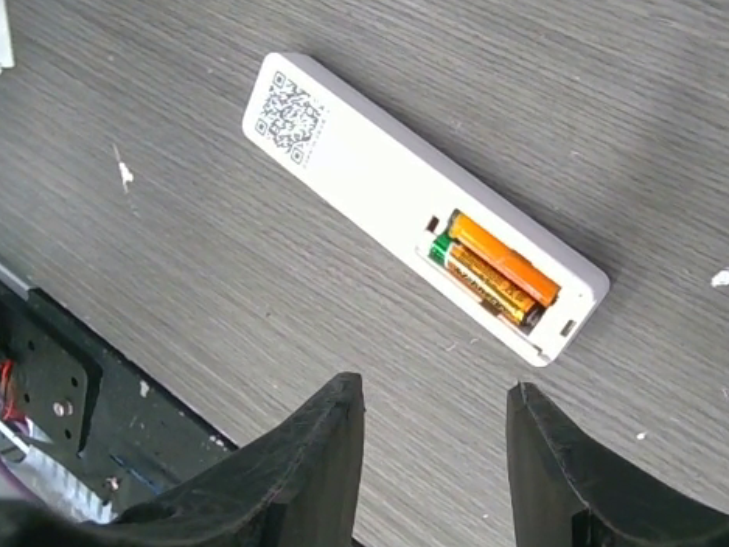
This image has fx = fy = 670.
Distance the end effector must still advance to draw even with the orange battery located at [468, 233]? (Unit: mm) Leave out the unit. 83
The orange battery located at [468, 233], relative to the gripper: left side or right side? right
